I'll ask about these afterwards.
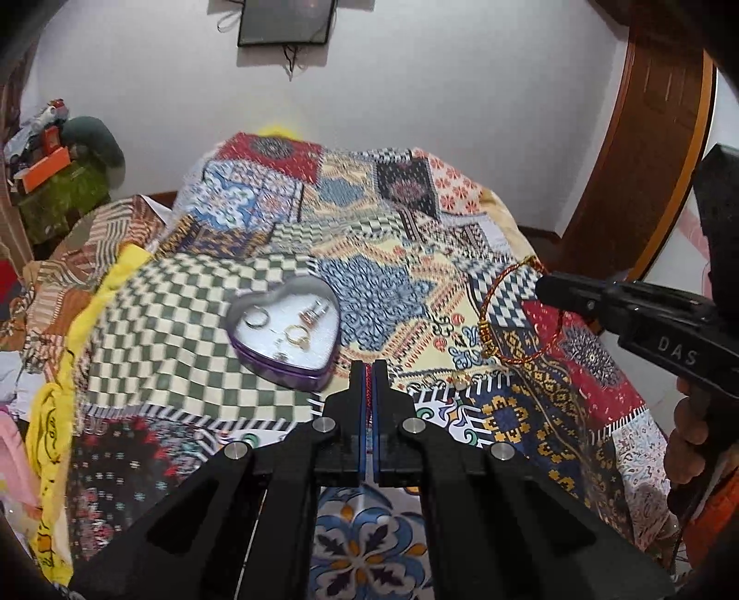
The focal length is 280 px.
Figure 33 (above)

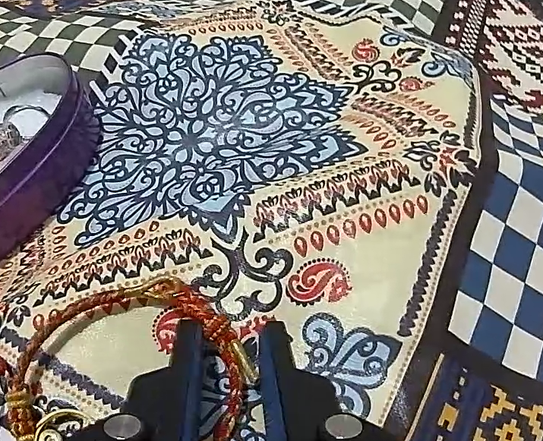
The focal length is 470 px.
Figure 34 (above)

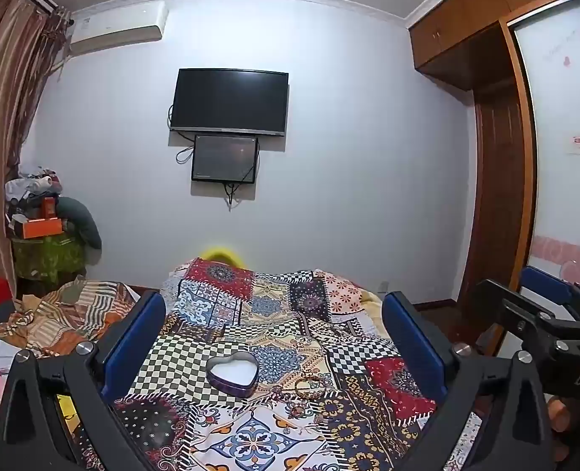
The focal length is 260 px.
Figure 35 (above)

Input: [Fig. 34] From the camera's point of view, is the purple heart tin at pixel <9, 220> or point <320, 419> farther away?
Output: The purple heart tin at pixel <9, 220>
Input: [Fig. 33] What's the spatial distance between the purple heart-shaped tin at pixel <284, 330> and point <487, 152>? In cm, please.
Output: 165.1 cm
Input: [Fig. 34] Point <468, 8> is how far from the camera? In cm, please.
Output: 27.0 cm
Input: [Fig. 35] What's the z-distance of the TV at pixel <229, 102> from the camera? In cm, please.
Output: 141.5 cm
